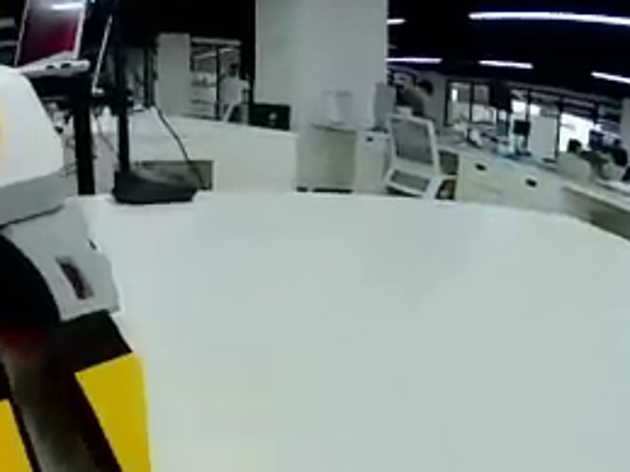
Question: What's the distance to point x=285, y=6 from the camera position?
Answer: Close to 4.84 metres.

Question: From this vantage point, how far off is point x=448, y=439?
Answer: Roughly 0.21 metres from the viewpoint.

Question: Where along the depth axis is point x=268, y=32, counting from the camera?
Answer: Its depth is about 5.15 metres.

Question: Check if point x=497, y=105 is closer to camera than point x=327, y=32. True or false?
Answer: False.

